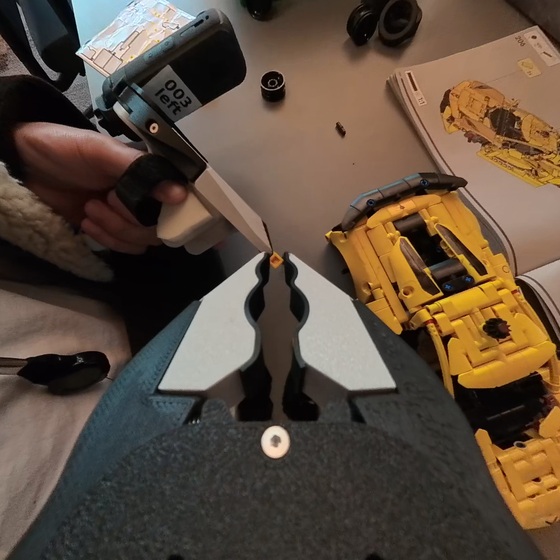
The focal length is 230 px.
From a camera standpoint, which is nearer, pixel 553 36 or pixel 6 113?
pixel 6 113

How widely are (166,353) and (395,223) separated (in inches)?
7.69

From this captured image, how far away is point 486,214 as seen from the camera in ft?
0.76

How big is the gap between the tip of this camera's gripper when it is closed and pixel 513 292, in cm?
16.6

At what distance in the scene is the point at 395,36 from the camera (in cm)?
28.4

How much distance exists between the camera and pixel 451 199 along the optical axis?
0.661ft

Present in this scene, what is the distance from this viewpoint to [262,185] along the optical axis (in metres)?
0.27

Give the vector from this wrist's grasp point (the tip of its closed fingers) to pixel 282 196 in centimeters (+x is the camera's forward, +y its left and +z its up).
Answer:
(11.2, -0.4, 7.9)

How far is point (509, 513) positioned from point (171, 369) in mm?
80

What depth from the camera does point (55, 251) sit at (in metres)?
0.18

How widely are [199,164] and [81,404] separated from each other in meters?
0.18

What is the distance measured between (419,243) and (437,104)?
19.6 cm

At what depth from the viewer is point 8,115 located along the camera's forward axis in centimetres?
14.8

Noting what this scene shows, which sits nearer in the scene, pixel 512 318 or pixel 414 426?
pixel 414 426

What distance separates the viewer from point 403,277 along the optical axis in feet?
0.59

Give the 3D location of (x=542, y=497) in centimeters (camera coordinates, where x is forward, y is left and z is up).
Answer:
(16.0, -17.9, -14.9)

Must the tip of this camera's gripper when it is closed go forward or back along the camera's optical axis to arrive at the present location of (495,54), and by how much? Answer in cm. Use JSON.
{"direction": "forward", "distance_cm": 12.8}

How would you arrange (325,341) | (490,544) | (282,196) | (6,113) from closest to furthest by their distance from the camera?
(490,544) < (325,341) < (6,113) < (282,196)

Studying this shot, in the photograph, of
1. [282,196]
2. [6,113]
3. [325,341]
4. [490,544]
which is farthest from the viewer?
[282,196]

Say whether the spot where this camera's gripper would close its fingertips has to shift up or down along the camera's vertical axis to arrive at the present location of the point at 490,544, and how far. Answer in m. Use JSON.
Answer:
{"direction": "down", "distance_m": 0.057}

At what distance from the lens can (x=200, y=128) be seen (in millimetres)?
289

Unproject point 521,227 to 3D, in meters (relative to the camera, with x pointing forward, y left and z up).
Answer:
(0.224, -0.230, 0.050)

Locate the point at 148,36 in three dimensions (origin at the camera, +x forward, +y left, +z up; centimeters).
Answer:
(31.5, 17.6, 32.6)

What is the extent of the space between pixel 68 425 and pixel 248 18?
1.622 feet

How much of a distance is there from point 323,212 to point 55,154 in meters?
0.22

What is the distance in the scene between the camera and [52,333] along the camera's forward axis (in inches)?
6.73

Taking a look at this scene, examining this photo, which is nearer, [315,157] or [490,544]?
[490,544]
